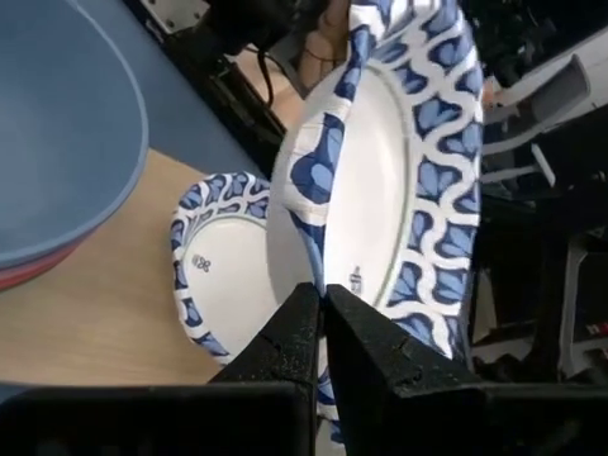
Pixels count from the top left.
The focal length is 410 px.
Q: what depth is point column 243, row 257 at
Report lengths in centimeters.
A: 36.8
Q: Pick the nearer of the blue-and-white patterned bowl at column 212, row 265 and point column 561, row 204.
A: blue-and-white patterned bowl at column 212, row 265
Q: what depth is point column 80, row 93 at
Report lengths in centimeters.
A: 20.7
